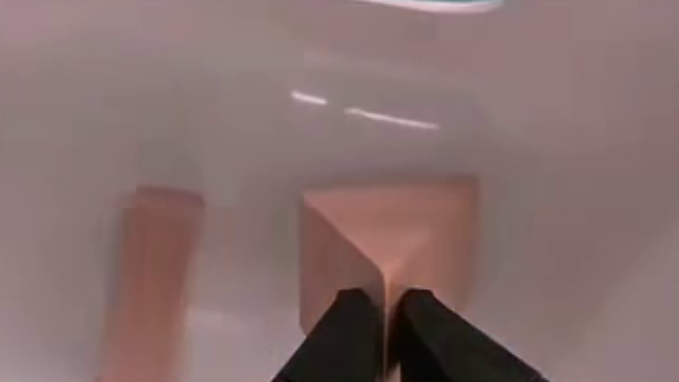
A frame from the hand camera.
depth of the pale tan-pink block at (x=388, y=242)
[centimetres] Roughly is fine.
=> 12 centimetres.
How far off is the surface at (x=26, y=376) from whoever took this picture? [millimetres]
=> 157 millimetres.
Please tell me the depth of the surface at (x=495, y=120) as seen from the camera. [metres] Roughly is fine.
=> 0.16 metres.
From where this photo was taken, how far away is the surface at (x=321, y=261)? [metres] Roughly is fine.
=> 0.13 metres.
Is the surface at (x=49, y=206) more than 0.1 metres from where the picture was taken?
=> Yes.
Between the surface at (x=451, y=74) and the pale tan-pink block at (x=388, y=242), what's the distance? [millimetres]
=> 55 millimetres.
